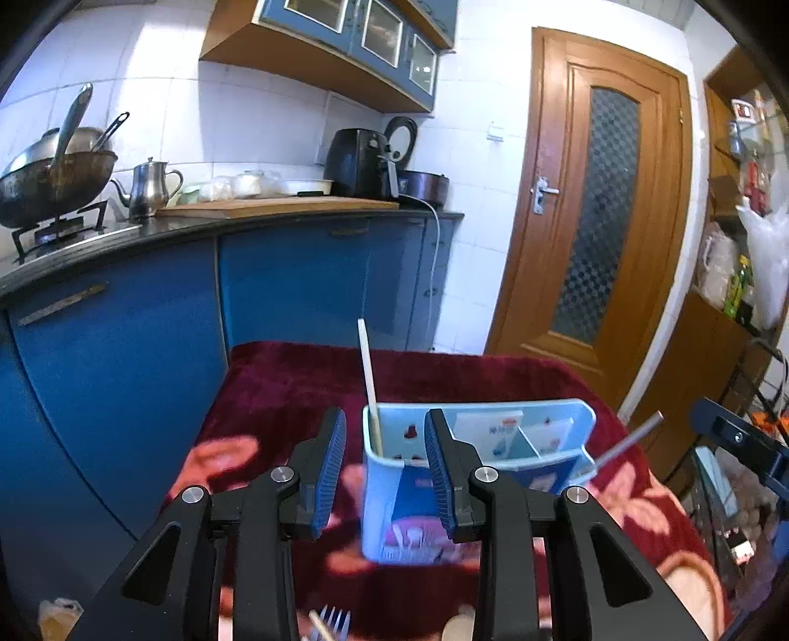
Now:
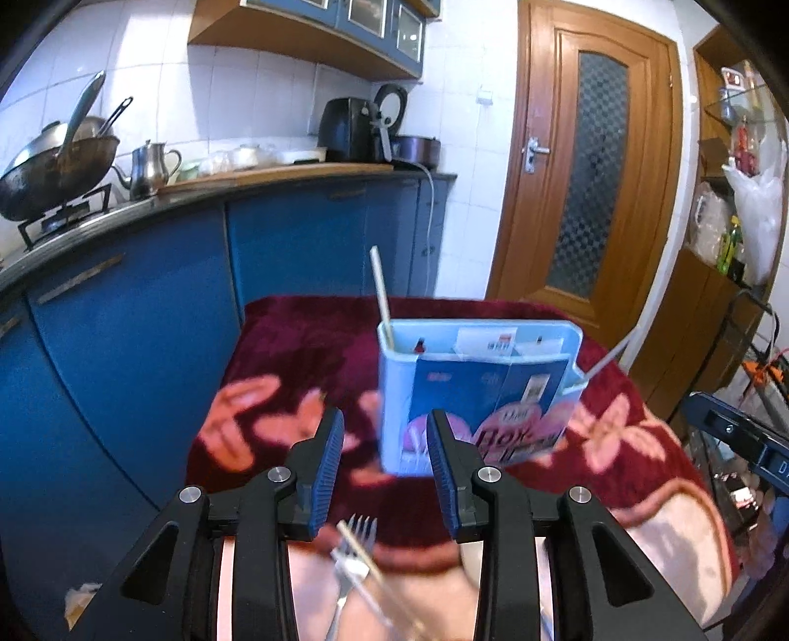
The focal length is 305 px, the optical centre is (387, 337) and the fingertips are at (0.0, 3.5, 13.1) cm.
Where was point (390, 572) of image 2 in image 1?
out of view
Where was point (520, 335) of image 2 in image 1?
[526, 417]
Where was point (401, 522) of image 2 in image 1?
[376, 618]
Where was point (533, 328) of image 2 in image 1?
[541, 409]
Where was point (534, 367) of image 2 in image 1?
[542, 468]
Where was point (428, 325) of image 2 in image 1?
[421, 408]
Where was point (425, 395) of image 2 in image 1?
[410, 499]
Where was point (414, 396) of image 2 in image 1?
[398, 500]
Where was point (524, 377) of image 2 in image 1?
[529, 478]
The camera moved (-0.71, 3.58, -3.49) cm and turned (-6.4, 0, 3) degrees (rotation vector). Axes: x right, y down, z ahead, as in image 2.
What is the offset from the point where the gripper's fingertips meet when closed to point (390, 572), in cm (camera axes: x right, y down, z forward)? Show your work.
Match in image 1: out of view, so can't triangulate
Depth ≈ 16.9 cm
Right of the camera ≈ 0.2 cm
Down from the camera ≈ 16.7 cm
Offset = (right, down, depth) - fingertips = (0.2, 16.7, 16.9) - (0.0, 3.5, 13.1) = (0.2, 13.2, 3.8) cm
Would the fingertips close on that exact spot? no
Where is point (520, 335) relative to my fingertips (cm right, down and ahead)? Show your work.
Match in image 1: (526, 417)
Lens distortion: too large to triangulate
Depth ≈ 26.5 cm
Right of the camera ≈ 12.4 cm
Down from the camera ≈ -0.2 cm
Offset = (right, down, depth) - fingertips = (12.4, -0.2, 26.5) - (0.0, 3.5, 13.1) = (12.4, -3.7, 13.4) cm
Would the fingertips close on that exact spot? no
